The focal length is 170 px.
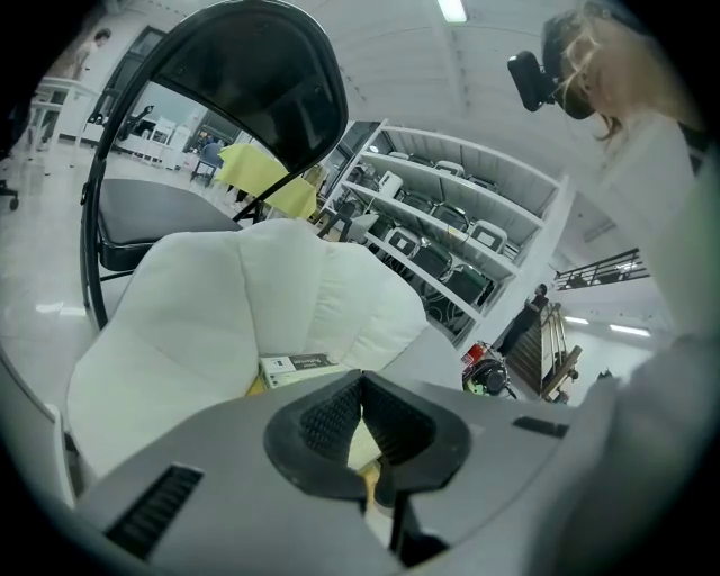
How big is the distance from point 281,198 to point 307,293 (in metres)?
1.485

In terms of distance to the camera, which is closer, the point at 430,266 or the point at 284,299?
the point at 284,299

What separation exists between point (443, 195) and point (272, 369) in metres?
2.004

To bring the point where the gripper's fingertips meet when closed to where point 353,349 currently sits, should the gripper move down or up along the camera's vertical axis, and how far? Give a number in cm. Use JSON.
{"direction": "down", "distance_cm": 13.1}

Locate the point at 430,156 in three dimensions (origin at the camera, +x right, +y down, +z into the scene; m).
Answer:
(0.870, -1.600, 1.651)

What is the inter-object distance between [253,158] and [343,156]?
17.878 feet

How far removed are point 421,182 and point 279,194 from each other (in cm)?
144.4

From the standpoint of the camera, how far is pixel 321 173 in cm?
433.9

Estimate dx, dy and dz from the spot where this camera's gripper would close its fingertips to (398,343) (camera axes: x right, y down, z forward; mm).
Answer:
(124, 123, 420)

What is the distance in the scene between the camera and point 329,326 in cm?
45.6

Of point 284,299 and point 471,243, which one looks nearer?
point 284,299

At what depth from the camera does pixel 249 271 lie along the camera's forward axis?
0.283 meters

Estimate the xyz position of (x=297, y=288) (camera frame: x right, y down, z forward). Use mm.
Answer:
(-139, -2, 380)

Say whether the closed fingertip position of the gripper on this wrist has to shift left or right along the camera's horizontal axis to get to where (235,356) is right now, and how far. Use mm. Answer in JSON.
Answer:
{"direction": "left", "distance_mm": 200}

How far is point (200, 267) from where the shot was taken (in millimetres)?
203

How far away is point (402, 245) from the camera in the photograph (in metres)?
1.522

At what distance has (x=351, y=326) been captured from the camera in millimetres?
490

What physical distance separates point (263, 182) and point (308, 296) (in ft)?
4.674

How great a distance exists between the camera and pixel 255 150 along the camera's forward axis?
1000 millimetres

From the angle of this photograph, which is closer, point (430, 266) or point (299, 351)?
point (299, 351)

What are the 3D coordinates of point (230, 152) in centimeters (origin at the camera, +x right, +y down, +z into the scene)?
(-108.8, -117.0, 100.3)

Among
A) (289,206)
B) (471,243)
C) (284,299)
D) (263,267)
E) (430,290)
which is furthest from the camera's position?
(430,290)

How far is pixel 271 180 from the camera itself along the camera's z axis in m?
1.257

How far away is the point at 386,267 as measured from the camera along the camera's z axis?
0.609m

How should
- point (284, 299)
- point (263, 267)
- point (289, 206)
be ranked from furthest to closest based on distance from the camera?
1. point (289, 206)
2. point (284, 299)
3. point (263, 267)

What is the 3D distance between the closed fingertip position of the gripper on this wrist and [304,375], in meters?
0.255

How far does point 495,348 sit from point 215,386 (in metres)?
3.874
